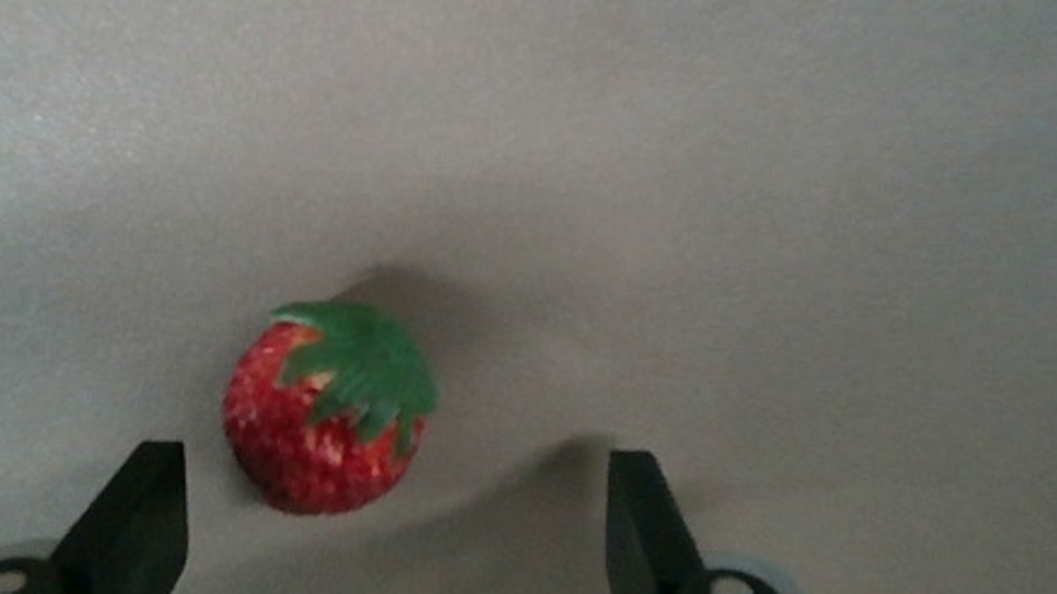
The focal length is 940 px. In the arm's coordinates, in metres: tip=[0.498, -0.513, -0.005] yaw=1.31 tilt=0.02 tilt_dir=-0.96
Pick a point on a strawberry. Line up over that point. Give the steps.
Strawberry: pixel (331, 394)
Going straight down, the gripper lands at: (395, 518)
Offset right in the image ≈ -0.006 m
Offset up in the image ≈ 0.031 m
Image right, in the arm's axes = (cos(yaw), sin(yaw)) = (cos(1.31), sin(1.31)) = (0.258, 0.966)
Image up, in the arm's axes = (-sin(yaw), cos(yaw)) = (-0.966, 0.258)
Move = offset right × image right + offset up × image up = -0.006 × (0.258, 0.966) + 0.031 × (-0.966, 0.258) = (-0.031, 0.002) m
Target = tip + move = (0.498, -0.513) + (-0.031, 0.002) = (0.467, -0.511) m
Distance to move = √((-0.031)² + 0.002²) = 0.031 m
Lined up already (within 0.02 m)? 0.031 ≥ 0.02, so no
